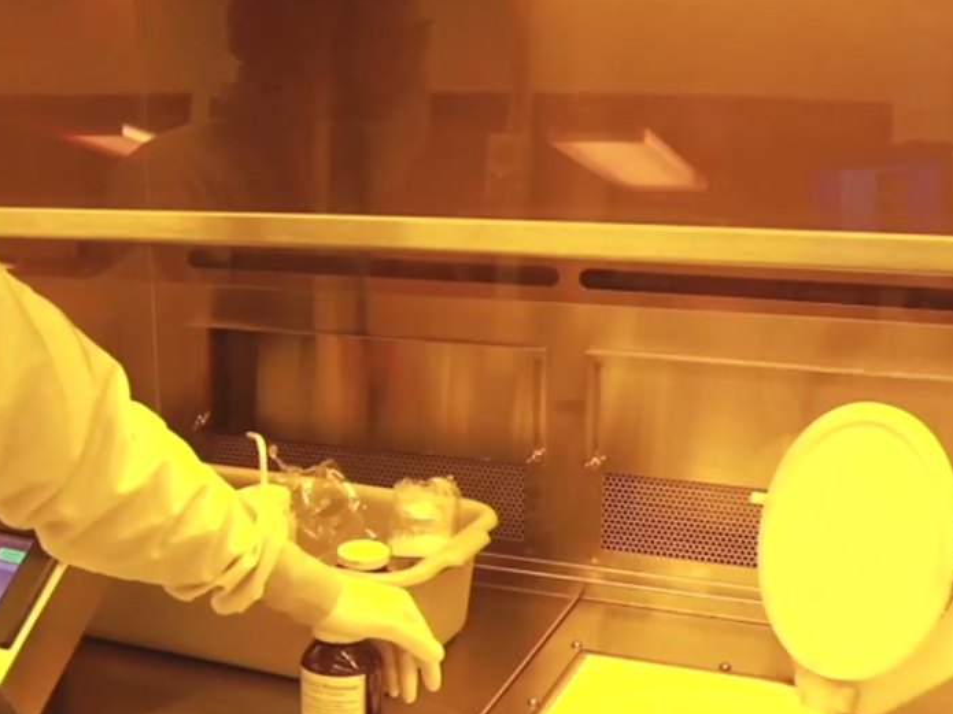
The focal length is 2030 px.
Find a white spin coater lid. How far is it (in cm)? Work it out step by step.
Position in the image: (860, 543)
Opposite edges: (839, 679), (882, 403)
Span in the image = sqrt((882 - 839)**2 + (679 - 403)**2) = 279 px
Physical span ~ 23.6 cm
Depth = focal length * physical span / span in the image = 2030 * 23.6 / 279 = 171.7 cm
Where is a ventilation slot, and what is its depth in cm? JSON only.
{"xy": [820, 293], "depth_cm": 190.7}
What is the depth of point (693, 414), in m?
1.987
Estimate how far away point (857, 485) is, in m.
1.733
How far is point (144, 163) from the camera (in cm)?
206.1
